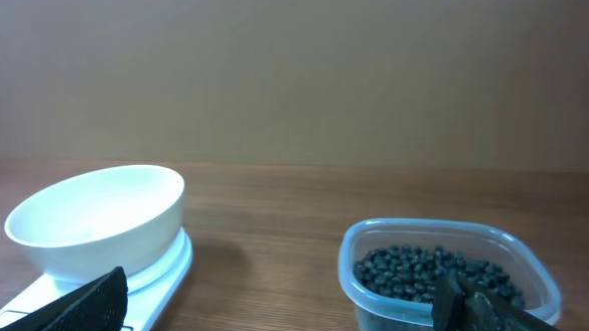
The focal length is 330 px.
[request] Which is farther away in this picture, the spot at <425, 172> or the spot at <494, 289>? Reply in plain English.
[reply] That's the spot at <425, 172>.
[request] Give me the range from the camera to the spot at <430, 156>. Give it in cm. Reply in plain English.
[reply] Its depth is about 59.3 centimeters.
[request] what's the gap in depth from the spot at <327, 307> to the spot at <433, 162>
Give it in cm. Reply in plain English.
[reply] About 27.2 centimeters.
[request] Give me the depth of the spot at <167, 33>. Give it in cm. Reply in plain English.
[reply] About 58.0 centimeters.
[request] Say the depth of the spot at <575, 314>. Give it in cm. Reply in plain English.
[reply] 30.8 centimeters from the camera.
